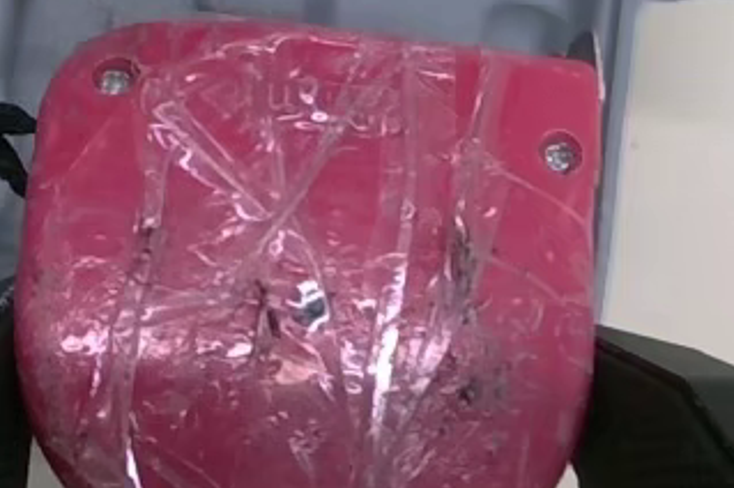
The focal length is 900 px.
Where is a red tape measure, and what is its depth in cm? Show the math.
Location: (304, 387)
Opposite edges: (20, 281), (593, 353)
Size in the image = √((593 - 20)² + (353 - 281)²) = 578 px
True size ≈ 5.5 cm
Distance from the camera = focal length × true size / size in the image = 900 × 5.5 / 578 = 8.6 cm
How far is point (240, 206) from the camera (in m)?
0.084
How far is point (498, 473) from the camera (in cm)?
8.4
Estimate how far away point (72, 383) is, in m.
0.081
